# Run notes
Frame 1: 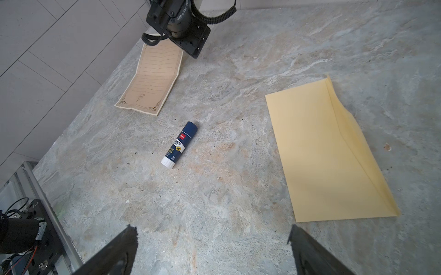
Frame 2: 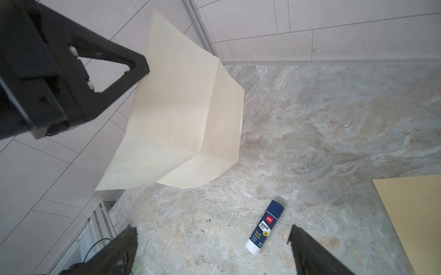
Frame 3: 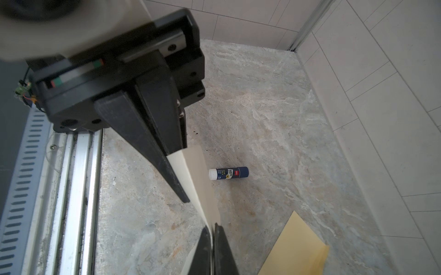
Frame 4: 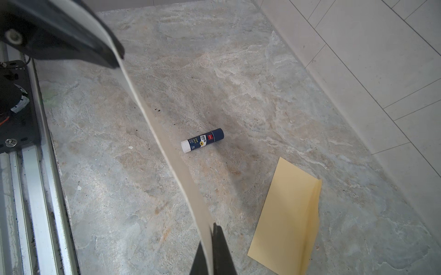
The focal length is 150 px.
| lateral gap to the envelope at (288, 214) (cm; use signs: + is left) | -17.2 |
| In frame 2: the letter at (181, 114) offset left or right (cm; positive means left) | 3.5 |
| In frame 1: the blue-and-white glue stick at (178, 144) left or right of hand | left |
